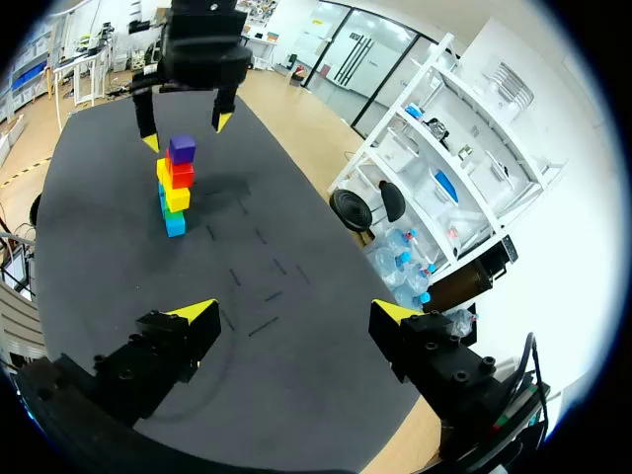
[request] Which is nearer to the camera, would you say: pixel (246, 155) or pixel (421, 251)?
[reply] pixel (246, 155)
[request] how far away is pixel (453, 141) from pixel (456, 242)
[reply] 2.6 feet
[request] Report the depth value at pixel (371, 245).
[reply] 4.6 feet
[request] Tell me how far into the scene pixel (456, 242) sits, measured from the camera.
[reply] 4.1 feet
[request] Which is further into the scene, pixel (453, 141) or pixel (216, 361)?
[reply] pixel (453, 141)
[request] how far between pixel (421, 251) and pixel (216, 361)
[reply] 4.8 feet
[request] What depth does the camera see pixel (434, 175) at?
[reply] 4.1 feet
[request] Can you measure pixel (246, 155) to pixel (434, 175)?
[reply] 4.4 feet
